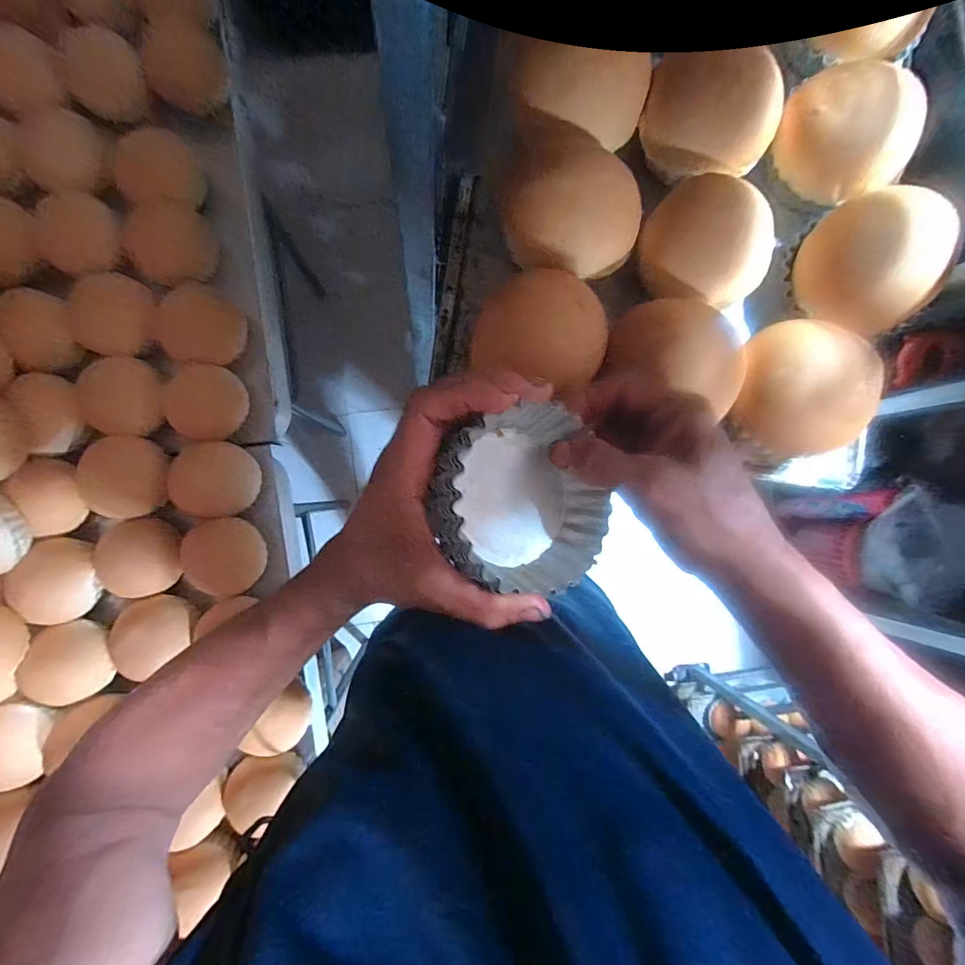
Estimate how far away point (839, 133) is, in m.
0.290
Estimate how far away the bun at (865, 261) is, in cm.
31.2
